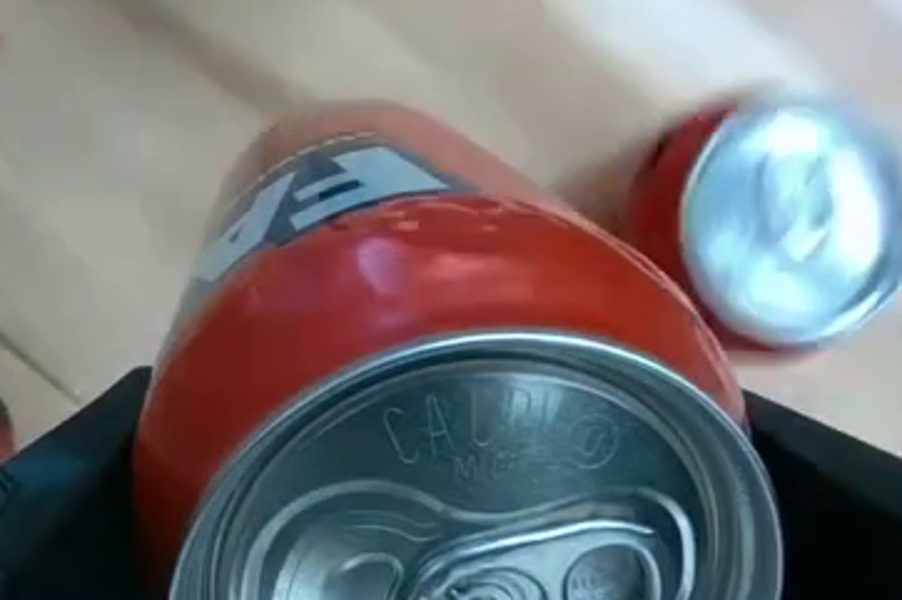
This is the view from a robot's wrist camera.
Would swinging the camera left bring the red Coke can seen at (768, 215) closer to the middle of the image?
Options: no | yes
no
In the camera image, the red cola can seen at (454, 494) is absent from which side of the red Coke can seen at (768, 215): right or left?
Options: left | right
right
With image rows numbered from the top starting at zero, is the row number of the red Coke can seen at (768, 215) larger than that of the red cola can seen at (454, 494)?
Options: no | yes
no
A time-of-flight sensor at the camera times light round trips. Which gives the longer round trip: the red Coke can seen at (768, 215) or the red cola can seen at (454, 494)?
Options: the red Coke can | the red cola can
the red Coke can
